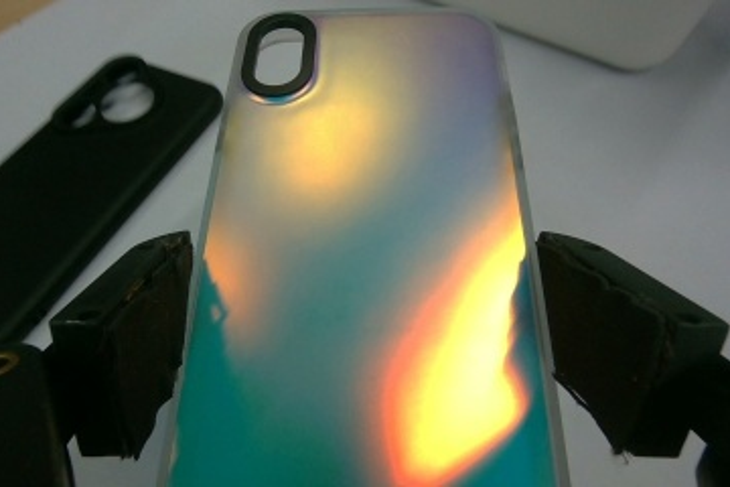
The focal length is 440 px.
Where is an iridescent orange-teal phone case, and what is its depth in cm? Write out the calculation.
Position in the image: (357, 252)
Edge pixels: (203, 247), (532, 247)
Span in pixels = 532 - 203 = 329 px
Physical span ≈ 6.4 cm
Distance from the camera = focal length × physical span / span in pixels = 440 × 6.4 / 329 = 8.6 cm
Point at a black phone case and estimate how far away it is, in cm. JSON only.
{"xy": [43, 222], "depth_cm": 19.6}
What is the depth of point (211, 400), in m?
0.077
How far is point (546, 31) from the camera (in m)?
0.242
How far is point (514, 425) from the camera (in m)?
0.072
